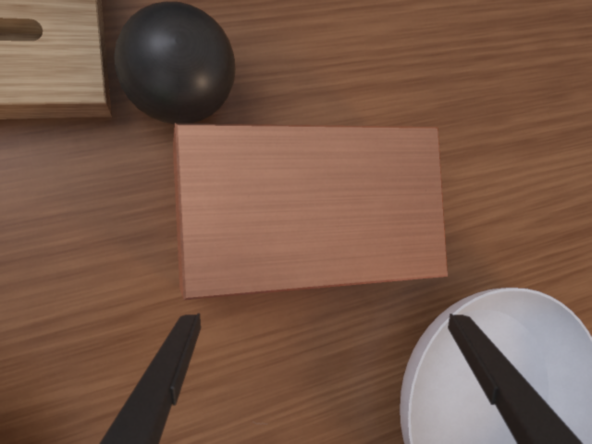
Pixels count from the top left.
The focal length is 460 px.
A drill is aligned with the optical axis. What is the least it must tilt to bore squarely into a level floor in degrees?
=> 16 degrees
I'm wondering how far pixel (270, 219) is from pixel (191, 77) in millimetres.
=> 54 mm
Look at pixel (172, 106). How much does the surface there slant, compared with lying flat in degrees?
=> 62 degrees
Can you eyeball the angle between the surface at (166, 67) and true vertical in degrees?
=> 66 degrees
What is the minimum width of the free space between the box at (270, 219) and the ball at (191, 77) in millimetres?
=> 5 mm
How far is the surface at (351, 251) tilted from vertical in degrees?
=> 90 degrees
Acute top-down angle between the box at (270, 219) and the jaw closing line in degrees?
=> 3 degrees
